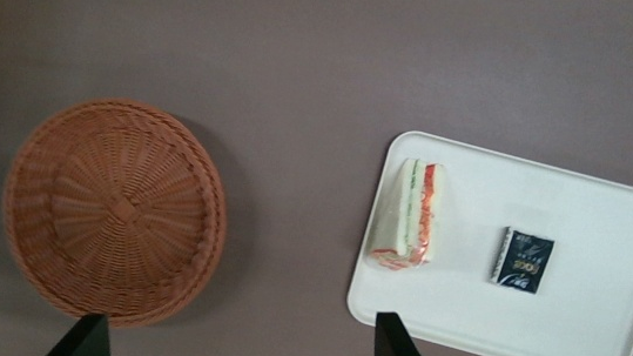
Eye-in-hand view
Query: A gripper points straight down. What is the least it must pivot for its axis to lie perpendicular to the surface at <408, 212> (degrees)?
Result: 43
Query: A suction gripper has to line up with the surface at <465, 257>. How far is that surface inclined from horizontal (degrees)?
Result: 0
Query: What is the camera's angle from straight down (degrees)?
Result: 6
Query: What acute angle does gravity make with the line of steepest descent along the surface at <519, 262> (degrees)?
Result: 85
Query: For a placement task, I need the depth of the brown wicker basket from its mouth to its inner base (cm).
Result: 5
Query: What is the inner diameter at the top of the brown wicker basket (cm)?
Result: 28
